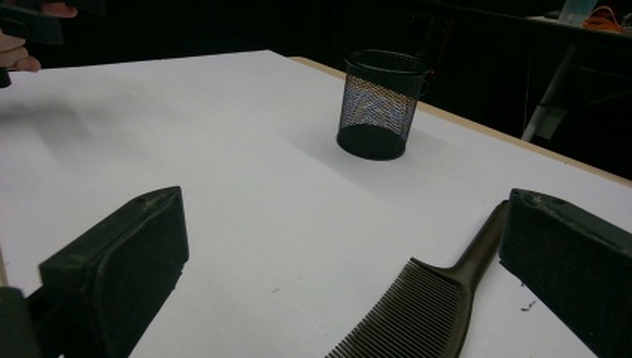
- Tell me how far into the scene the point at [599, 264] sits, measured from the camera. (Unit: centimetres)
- 6.4 centimetres
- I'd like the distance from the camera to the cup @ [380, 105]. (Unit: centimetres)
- 32.6 centimetres
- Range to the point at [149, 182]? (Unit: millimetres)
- 288 millimetres
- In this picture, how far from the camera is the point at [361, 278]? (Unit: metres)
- 0.222 metres
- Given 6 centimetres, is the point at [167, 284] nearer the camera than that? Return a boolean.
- False
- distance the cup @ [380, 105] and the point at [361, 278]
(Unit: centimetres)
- 18.0 centimetres
